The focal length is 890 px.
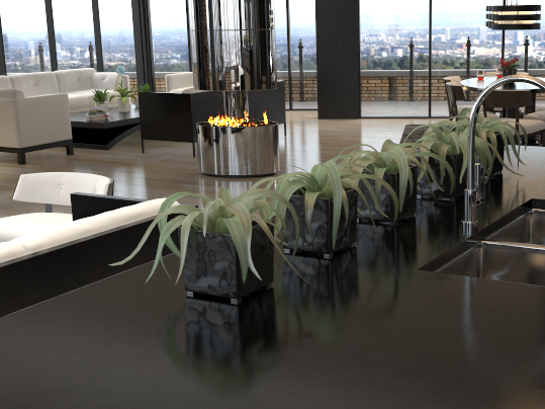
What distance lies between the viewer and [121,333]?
5.65ft

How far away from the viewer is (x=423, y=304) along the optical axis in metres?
1.82

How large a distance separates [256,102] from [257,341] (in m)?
10.2

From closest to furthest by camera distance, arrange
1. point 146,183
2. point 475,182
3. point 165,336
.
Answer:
point 165,336 < point 475,182 < point 146,183

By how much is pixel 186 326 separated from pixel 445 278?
23.8 inches

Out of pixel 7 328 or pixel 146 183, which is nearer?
pixel 7 328

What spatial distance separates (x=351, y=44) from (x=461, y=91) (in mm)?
3937

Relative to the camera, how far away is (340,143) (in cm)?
1150

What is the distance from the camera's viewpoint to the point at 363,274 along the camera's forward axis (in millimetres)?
2036

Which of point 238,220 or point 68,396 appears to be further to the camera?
point 238,220

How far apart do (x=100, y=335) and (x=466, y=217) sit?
1134 mm

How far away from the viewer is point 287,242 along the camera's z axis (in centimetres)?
226

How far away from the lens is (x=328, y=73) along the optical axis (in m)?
13.9

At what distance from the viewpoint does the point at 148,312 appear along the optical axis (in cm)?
184

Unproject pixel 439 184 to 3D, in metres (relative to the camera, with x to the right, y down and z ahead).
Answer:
(0.53, -0.06, 2.81)

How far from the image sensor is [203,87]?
9211 millimetres

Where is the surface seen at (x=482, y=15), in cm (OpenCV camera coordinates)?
(318, -285, 1338)

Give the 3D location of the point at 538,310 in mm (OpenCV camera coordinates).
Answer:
(532, 211, 1746)

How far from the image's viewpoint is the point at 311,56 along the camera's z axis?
15.2 m

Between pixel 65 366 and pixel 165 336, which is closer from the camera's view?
pixel 65 366

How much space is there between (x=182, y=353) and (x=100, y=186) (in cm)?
419

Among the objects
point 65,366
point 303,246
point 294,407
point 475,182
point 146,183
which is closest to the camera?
point 294,407

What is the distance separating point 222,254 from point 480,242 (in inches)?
34.1
